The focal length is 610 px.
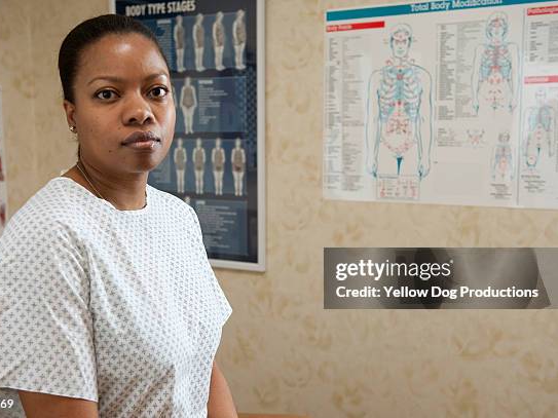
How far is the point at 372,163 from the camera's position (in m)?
2.35

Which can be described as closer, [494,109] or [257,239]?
[494,109]

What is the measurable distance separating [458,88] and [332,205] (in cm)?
64

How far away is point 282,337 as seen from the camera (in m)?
2.56

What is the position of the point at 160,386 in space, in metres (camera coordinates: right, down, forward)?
(-0.21, 0.32, 1.09)

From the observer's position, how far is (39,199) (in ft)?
3.44

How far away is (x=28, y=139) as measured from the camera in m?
2.98

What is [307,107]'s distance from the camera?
7.95ft

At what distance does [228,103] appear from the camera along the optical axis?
8.39ft

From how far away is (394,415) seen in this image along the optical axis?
239 cm

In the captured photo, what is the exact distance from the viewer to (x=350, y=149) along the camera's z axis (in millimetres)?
2375

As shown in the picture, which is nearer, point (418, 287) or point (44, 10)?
point (418, 287)

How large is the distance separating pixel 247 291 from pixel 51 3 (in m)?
1.65

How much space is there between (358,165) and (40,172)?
1629 mm

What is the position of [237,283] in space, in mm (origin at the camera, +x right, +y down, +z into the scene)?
(-177, 322, 2638)

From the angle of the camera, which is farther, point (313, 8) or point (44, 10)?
point (44, 10)

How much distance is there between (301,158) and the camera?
2.46 m

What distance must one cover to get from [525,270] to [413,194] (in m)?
0.47

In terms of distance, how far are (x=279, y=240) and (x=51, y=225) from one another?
5.22 feet

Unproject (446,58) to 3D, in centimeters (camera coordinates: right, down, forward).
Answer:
(60, -54, 220)

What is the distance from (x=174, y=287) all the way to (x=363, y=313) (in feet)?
4.49
